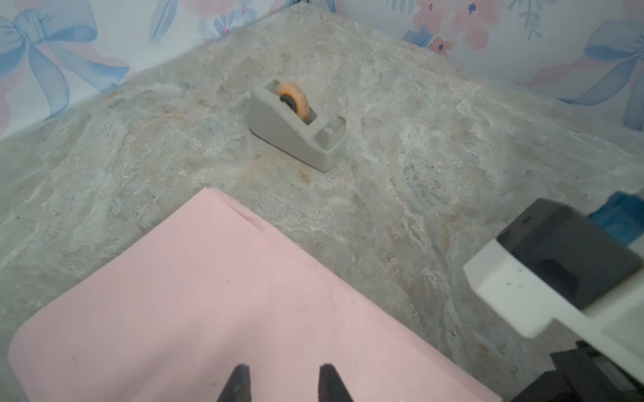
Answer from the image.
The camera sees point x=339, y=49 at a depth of 0.52 m.
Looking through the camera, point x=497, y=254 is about 0.13 m away.
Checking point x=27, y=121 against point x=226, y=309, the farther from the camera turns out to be point x=27, y=121.
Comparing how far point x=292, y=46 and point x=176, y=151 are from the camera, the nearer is point x=176, y=151.
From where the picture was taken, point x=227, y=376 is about 0.13 m away.
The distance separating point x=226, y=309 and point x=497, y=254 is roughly 0.13 m.
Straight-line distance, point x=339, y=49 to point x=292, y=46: 0.08 m.
